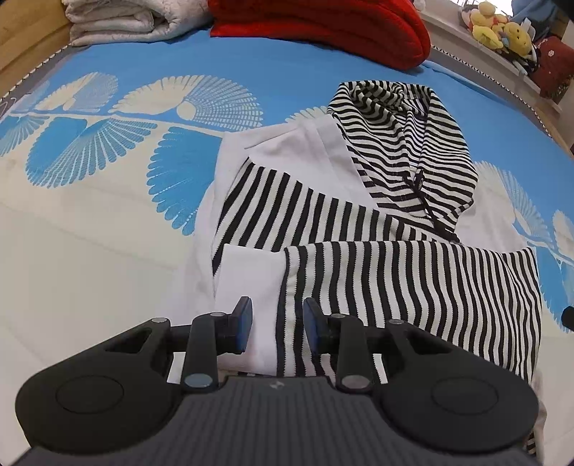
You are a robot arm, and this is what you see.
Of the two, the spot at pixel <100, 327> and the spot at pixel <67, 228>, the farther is the spot at pixel <67, 228>.
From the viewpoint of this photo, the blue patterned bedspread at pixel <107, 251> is 9.4 inches away.
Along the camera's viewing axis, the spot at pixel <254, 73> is 17.2 inches out.
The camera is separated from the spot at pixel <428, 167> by 13.2 inches.
